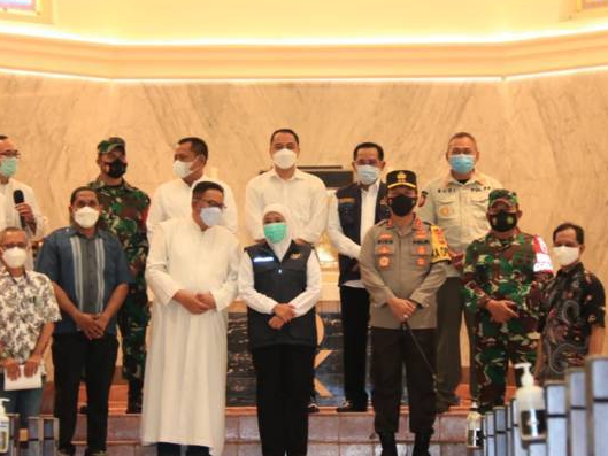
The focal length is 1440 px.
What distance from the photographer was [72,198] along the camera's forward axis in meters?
9.71

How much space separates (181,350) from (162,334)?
17 centimetres

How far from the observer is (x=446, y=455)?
31.8 feet

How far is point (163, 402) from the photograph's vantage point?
9409 millimetres

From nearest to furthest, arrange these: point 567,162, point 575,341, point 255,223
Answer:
point 575,341
point 255,223
point 567,162

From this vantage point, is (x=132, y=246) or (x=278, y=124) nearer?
(x=132, y=246)

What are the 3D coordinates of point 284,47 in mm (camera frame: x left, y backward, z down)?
(186, -13738, -1719)

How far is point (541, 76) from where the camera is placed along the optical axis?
525 inches

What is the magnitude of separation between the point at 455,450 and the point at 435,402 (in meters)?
0.63

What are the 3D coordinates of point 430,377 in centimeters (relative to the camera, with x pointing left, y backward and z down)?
(-81, -924, 96)

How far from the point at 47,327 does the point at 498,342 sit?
2.89 m

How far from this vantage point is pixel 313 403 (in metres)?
10.4

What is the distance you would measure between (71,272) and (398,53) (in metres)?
5.18

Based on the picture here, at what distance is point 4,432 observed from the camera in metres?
6.97

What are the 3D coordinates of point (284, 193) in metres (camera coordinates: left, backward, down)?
(0.14, -10.38, -0.25)

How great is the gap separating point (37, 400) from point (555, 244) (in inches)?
133

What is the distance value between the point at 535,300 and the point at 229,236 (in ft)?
6.92

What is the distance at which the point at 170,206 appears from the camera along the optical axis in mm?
10211

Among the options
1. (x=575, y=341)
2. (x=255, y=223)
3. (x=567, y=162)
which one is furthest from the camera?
(x=567, y=162)

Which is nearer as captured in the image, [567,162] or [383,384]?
[383,384]

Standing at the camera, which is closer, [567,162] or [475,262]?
[475,262]

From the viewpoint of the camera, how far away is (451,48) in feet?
44.5

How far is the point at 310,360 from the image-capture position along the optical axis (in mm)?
9393
